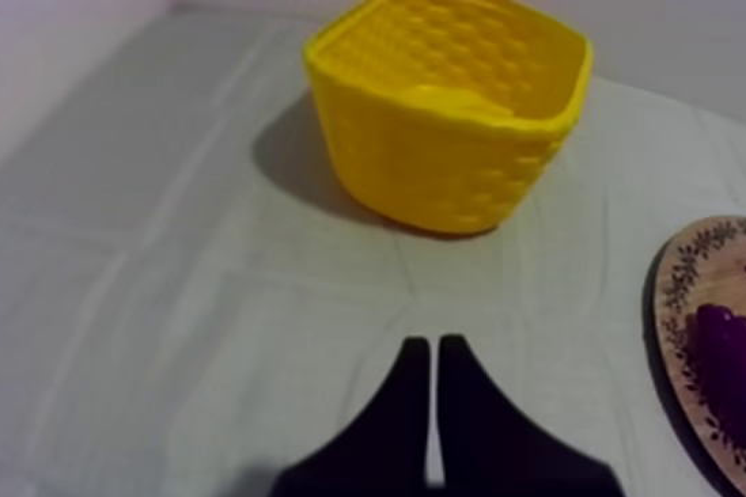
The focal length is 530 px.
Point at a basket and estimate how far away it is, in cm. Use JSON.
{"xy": [447, 148], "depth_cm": 31.1}
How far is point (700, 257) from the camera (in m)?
0.41
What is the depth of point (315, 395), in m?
0.28
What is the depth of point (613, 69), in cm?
61.1
